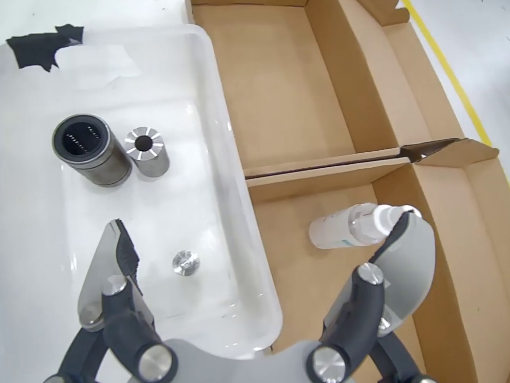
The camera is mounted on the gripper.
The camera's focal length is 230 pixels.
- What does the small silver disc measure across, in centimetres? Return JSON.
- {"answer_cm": 2.6}
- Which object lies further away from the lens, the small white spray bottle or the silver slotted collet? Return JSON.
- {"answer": "silver slotted collet"}
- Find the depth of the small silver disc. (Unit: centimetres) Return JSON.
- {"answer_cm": 22.1}
